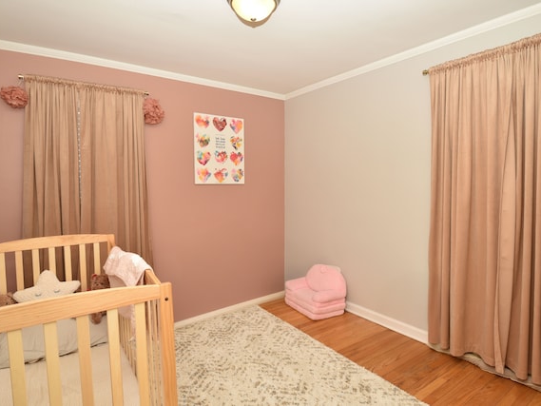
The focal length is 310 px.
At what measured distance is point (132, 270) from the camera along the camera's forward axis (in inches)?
62.8

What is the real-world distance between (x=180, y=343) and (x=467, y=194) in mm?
2546

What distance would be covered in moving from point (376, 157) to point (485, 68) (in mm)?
1033

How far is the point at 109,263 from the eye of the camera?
1.87 metres

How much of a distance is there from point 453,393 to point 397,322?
0.80 metres

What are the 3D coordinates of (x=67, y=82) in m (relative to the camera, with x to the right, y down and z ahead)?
(-1.56, -0.93, 2.46)

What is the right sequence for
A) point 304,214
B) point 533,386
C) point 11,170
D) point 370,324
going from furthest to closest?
point 304,214 > point 370,324 > point 11,170 > point 533,386

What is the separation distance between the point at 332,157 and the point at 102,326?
244 centimetres

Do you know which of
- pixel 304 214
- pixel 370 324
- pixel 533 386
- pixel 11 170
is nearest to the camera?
pixel 533 386

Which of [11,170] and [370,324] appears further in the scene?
[370,324]

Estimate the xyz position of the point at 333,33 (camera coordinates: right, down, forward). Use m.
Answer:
(0.45, -1.19, 2.18)

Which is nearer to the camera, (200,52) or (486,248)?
(486,248)

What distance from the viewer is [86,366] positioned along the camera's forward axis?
109 centimetres

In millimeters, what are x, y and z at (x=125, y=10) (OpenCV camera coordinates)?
(-861, -1148, 1899)

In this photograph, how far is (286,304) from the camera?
347cm

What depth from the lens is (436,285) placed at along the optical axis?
238cm

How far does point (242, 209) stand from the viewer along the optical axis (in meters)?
3.48

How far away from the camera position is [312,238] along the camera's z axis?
353cm

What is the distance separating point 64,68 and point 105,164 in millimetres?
779

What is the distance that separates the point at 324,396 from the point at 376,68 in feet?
8.59

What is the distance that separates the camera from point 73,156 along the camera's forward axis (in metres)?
2.51

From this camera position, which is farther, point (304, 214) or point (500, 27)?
point (304, 214)

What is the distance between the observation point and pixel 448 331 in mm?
2315
